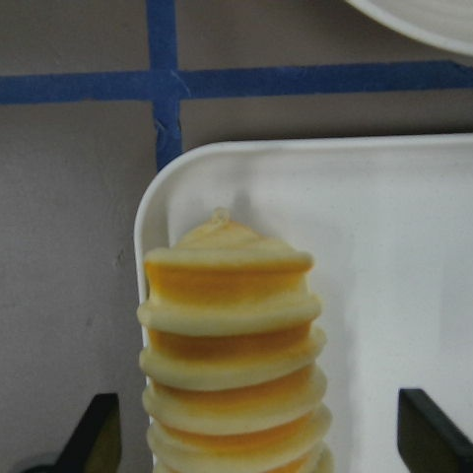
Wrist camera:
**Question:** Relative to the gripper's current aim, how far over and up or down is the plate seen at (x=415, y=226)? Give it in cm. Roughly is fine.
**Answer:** right: 6 cm; up: 6 cm

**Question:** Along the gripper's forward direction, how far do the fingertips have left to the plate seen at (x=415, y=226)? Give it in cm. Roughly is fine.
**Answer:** about 2 cm

